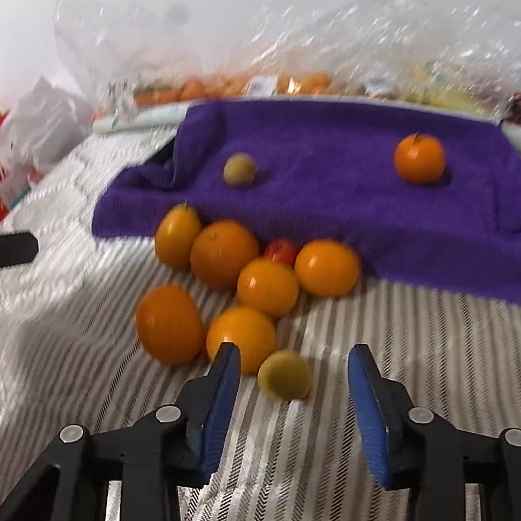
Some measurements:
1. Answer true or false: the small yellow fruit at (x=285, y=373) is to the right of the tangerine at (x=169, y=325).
True
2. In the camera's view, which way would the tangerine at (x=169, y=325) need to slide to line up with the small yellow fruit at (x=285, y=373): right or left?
Right
